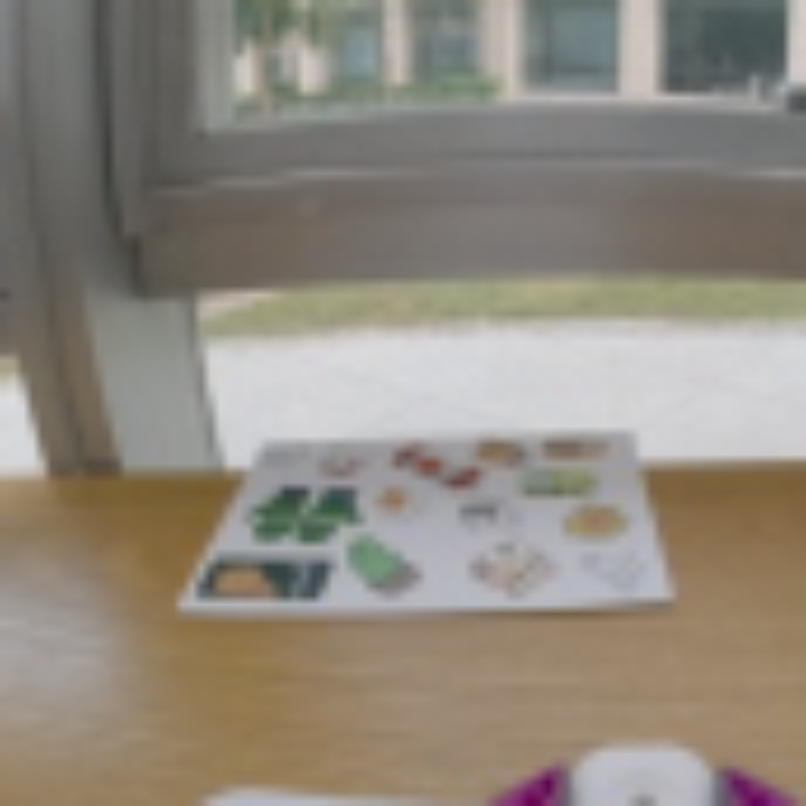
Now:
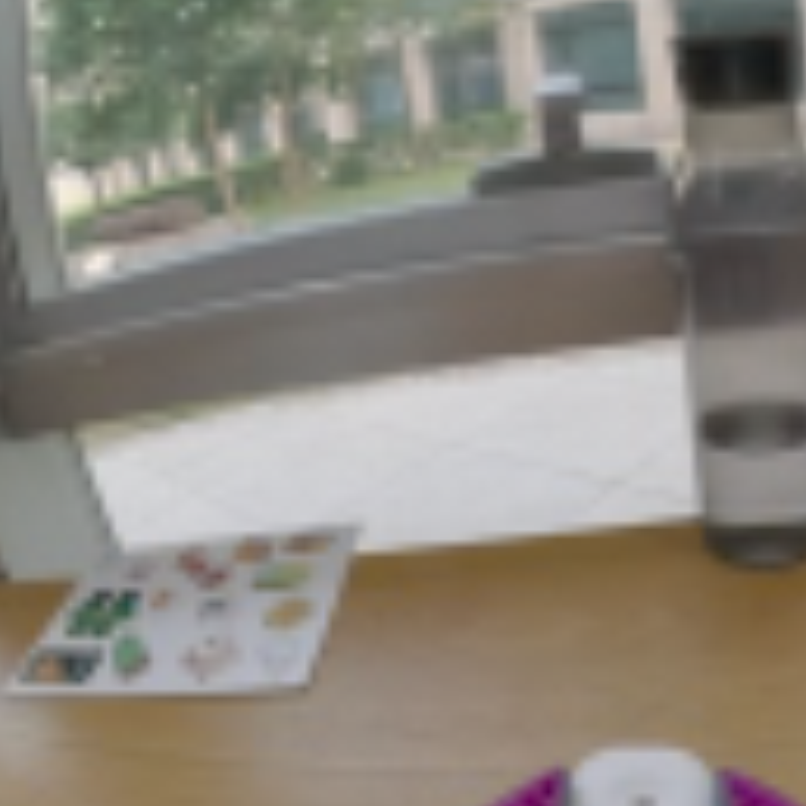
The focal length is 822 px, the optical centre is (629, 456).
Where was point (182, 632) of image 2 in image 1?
[451, 539]
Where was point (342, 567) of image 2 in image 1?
[634, 475]
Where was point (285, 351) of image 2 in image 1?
[563, 233]
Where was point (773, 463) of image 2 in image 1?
out of view
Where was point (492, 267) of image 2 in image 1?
out of view
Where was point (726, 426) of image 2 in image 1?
out of view
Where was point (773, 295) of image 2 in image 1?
out of view
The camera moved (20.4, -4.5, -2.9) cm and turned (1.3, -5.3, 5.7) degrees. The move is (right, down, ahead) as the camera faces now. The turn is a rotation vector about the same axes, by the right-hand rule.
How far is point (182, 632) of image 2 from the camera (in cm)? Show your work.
In image 1: (451, 539)
Lens distortion: too large to triangulate
Depth ~ 39.8 cm
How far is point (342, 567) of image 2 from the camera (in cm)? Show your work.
In image 1: (634, 475)
Lens distortion: too large to triangulate
Depth ~ 44.2 cm
